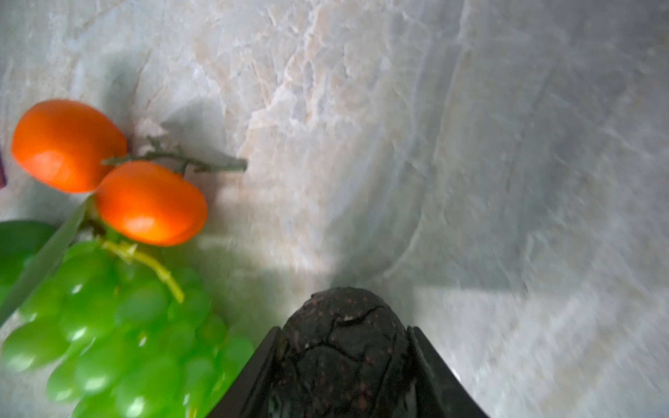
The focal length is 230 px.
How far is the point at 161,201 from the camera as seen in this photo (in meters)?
0.102

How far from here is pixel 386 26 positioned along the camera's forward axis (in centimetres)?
10.3

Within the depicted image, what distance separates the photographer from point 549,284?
10.1cm

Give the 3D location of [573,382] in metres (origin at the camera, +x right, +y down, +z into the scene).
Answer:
(0.101, 0.074, 0.104)

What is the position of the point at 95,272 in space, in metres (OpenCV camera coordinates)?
(-0.109, 0.028, 0.103)

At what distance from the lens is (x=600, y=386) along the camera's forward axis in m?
0.102

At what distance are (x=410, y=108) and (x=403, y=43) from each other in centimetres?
2.6

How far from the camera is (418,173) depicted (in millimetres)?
108

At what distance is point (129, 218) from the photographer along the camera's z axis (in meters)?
0.098

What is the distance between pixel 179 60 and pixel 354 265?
0.459 feet

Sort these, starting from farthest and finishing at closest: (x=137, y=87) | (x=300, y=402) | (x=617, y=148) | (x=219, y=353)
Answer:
(x=137, y=87) > (x=219, y=353) > (x=617, y=148) > (x=300, y=402)

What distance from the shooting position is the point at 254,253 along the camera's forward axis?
132 mm

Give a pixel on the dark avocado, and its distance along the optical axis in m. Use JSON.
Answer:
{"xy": [344, 365], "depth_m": 0.068}

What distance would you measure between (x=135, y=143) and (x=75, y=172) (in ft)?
0.110

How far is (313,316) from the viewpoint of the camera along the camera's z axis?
78mm

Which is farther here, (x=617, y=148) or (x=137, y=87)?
(x=137, y=87)

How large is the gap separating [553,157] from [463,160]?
0.034 meters

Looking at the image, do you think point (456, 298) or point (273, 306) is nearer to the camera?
point (456, 298)
